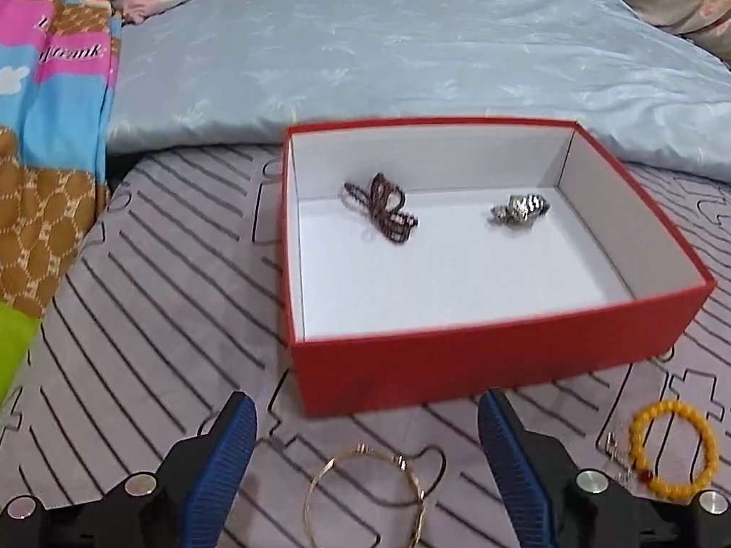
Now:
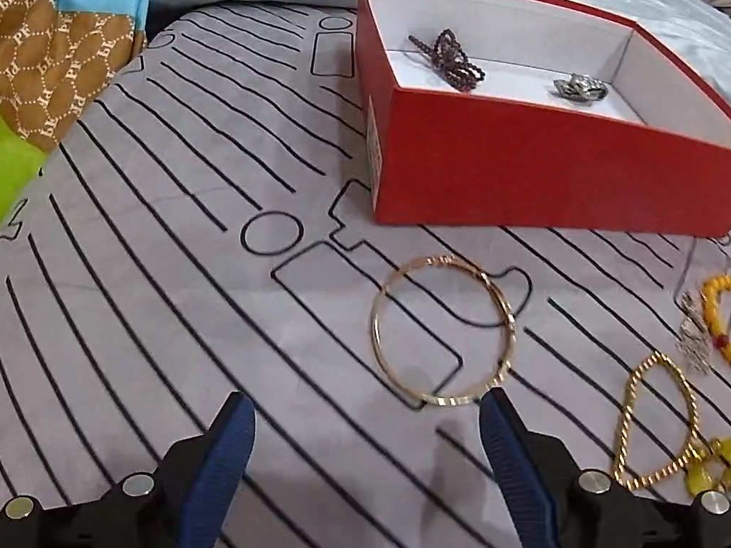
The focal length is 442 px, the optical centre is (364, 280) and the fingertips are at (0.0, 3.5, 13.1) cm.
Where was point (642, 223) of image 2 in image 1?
[570, 369]
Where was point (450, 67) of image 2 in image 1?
[384, 215]
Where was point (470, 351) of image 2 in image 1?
[386, 528]
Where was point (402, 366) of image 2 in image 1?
[329, 545]
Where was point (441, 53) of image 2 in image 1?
[376, 199]
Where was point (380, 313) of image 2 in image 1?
[311, 502]
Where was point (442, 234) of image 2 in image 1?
[367, 421]
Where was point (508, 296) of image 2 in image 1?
[421, 477]
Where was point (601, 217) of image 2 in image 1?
[524, 376]
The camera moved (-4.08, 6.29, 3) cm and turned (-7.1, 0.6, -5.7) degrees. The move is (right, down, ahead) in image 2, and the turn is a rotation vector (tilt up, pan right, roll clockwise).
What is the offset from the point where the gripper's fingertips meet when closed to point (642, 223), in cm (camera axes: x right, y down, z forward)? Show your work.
In image 1: (570, 369)
Lens distortion: too large to triangulate
Estimated depth ≈ 19.4 cm
Right of the camera ≈ 14.4 cm
Down from the camera ≈ -2.9 cm
From the fingertips = (right, down, depth) − fingertips = (14.4, -2.9, 19.4) − (0.0, 3.5, 13.1) = (14.4, -6.4, 6.3) cm
Is that point where the fingertips would close? no
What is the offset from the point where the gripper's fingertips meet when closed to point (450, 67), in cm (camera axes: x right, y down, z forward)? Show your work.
In image 1: (384, 215)
Lens distortion: too large to triangulate
Estimated depth ≈ 26.7 cm
Right of the camera ≈ 5.7 cm
Down from the camera ≈ -14.2 cm
From the fingertips = (right, down, depth) − fingertips = (5.7, -14.2, 26.7) − (0.0, 3.5, 13.1) = (5.7, -17.7, 13.6) cm
Is that point where the fingertips would close? no
